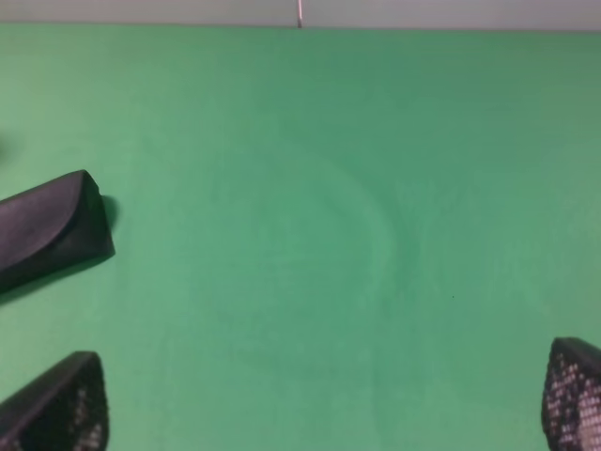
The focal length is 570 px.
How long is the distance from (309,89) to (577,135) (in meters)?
0.26

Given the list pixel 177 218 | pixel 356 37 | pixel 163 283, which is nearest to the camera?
pixel 163 283

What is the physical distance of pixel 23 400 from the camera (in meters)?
0.08

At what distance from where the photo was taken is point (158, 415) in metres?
0.37

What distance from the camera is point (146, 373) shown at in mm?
393

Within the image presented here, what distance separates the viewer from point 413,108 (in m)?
0.56

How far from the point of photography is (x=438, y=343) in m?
0.40

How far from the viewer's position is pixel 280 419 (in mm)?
370

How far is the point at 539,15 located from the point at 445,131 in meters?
0.21

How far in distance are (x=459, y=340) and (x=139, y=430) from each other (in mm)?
222

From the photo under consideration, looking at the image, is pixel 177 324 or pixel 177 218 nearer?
pixel 177 324

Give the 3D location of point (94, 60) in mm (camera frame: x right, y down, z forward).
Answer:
(-227, -181, 631)

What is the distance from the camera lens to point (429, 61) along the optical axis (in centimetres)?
61.3

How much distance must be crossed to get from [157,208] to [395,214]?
202 mm

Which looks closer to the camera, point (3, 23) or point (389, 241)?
point (389, 241)

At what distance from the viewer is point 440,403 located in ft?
1.23

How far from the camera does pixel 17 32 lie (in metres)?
0.67

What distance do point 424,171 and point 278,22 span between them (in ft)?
0.92

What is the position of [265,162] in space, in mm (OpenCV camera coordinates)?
(-34, -59, 523)

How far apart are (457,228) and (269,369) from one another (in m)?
0.19

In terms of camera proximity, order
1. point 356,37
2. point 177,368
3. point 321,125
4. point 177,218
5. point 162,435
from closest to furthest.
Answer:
point 162,435 < point 177,368 < point 177,218 < point 321,125 < point 356,37

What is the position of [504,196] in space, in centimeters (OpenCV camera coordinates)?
(17.1, -2.5, 48.8)

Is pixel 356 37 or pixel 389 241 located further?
pixel 356 37
